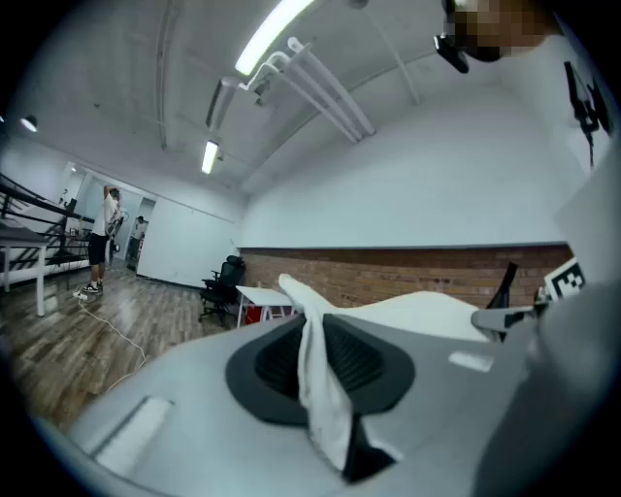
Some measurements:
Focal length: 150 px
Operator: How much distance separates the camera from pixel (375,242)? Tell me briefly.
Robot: That's 3.7 ft.
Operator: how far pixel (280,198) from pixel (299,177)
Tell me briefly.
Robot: Best guess: 1.8 ft.
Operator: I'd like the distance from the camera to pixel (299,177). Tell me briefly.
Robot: That's 7.7 ft.
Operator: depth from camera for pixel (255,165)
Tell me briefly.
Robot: I'd say 9.8 ft.
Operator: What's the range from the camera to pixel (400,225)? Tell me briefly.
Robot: It's 3.3 ft away.
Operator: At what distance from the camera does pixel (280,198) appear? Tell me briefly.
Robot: The camera is 8.6 ft from pixel (280,198).
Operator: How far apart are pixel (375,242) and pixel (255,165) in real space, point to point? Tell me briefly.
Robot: Best guess: 10.3 ft.
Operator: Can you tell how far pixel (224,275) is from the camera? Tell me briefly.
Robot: I'd estimate 8.3 ft.
